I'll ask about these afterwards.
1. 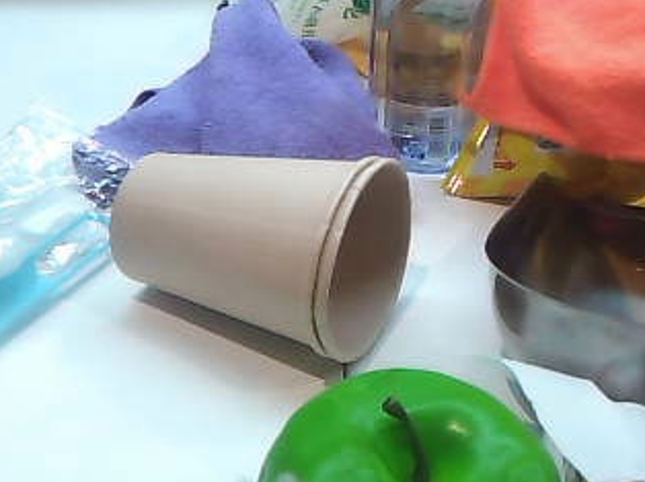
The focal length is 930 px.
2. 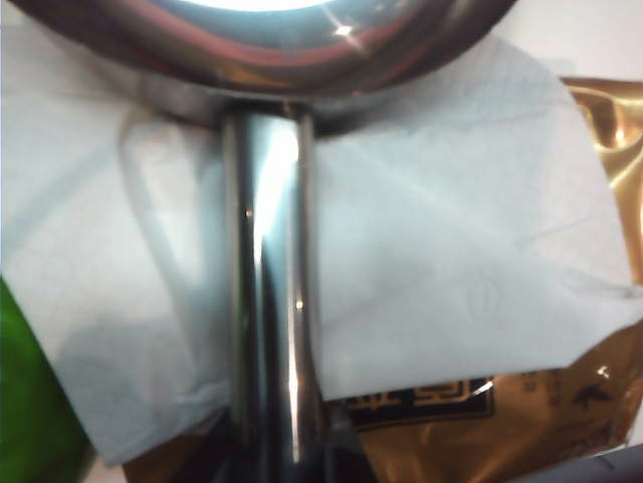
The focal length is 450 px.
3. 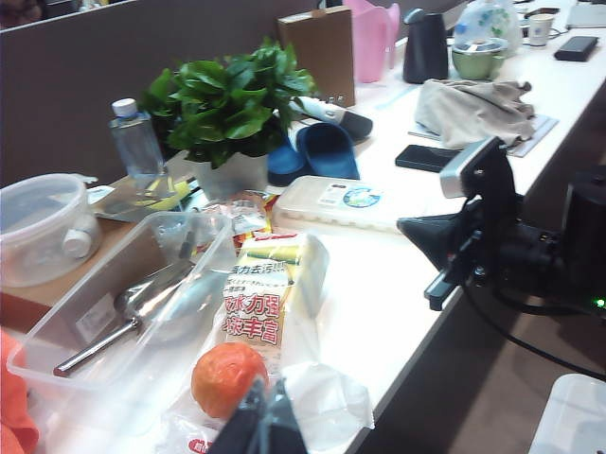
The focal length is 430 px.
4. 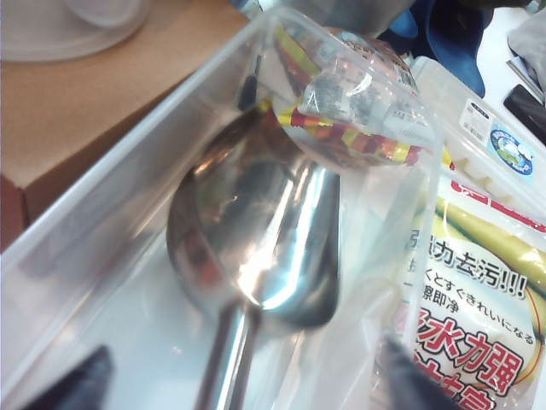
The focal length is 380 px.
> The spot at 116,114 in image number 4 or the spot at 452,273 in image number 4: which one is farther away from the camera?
The spot at 452,273 in image number 4.
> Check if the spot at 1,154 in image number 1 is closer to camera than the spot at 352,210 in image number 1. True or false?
False.
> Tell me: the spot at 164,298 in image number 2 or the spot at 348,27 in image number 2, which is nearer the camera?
The spot at 348,27 in image number 2.
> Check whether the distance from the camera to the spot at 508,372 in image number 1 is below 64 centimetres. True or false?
True.
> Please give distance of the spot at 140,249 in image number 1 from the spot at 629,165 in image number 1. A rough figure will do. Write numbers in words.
Nineteen centimetres.
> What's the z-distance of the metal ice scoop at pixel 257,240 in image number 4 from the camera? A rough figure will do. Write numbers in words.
Twenty centimetres.
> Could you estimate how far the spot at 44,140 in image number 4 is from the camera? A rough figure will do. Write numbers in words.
Fifteen centimetres.
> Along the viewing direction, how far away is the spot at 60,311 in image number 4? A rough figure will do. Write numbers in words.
Nineteen centimetres.
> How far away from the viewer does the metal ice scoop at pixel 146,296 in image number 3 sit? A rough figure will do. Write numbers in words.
Fifty-seven centimetres.
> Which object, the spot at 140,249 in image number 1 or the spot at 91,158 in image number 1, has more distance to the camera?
The spot at 91,158 in image number 1.
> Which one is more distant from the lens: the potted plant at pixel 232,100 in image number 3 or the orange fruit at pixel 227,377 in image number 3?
The potted plant.
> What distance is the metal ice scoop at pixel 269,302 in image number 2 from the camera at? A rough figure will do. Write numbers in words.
Ten centimetres.
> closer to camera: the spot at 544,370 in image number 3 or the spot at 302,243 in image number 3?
The spot at 302,243 in image number 3.
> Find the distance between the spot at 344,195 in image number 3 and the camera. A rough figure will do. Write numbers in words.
Seventy-four centimetres.
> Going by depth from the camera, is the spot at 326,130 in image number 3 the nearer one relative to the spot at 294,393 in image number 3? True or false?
False.
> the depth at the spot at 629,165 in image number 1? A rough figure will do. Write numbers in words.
Thirty-seven centimetres.
